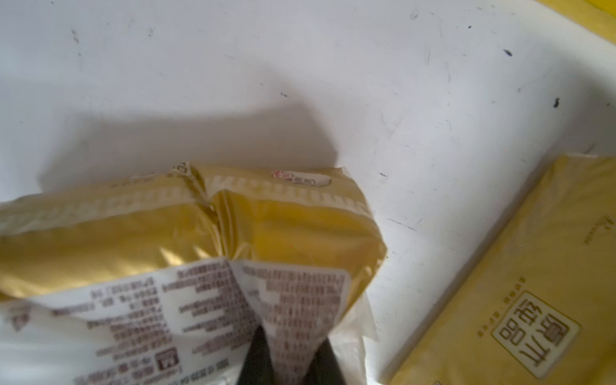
Point (x=109, y=121) vs point (x=528, y=183), which is nearer the lens? Answer: Point (x=109, y=121)
Quick one: depth of point (x=83, y=106) in cm? Answer: 11.5 cm
Checking: how far is point (x=367, y=189) from my camera right now in cm? Answer: 13.6 cm
